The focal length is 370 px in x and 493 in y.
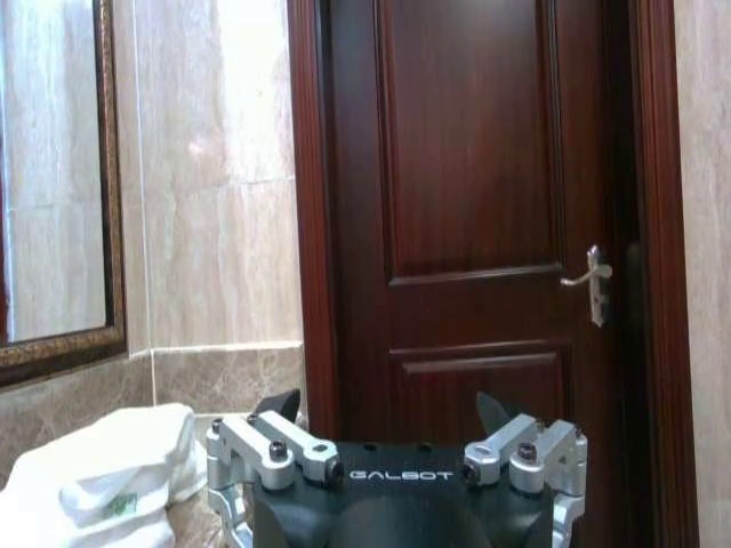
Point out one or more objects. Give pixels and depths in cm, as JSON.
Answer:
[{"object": "towel", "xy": [98, 473], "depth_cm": 35.5}]

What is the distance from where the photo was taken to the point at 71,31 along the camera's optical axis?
2.917ft

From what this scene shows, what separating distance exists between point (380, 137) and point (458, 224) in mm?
245

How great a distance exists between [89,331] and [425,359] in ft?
2.242

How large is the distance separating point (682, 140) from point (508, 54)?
386 millimetres

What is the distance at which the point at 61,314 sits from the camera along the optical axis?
85.4 centimetres

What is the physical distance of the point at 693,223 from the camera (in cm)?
76.0

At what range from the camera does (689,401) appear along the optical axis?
0.735m

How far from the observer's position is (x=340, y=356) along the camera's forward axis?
2.761ft

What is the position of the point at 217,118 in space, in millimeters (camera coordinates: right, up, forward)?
(-353, 278, 856)

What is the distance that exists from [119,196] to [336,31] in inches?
22.23

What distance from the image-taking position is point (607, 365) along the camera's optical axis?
0.855 metres

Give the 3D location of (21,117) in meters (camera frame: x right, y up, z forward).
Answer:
(-0.827, 0.287, 0.880)

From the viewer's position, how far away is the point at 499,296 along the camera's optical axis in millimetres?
879

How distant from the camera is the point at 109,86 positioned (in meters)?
0.760
